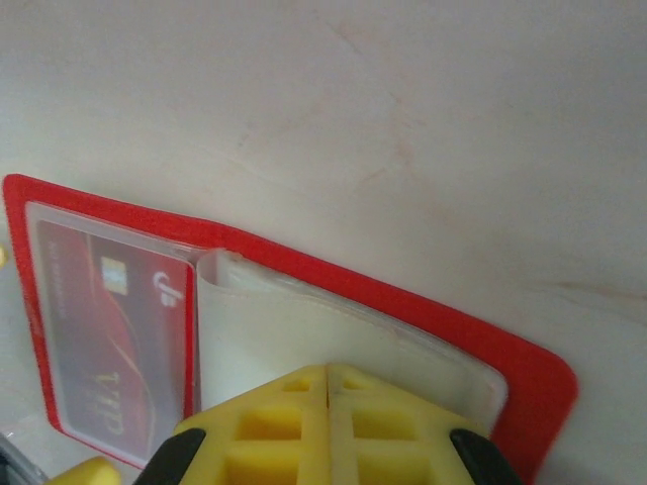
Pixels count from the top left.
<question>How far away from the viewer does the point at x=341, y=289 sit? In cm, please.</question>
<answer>9.2</answer>
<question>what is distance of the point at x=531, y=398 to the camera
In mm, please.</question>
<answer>78</answer>
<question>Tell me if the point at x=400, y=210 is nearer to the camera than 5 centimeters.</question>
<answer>No.</answer>
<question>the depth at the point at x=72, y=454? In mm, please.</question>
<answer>206</answer>
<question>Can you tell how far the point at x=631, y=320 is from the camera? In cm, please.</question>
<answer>6.7</answer>
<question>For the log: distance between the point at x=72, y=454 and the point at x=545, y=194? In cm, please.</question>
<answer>24.9</answer>
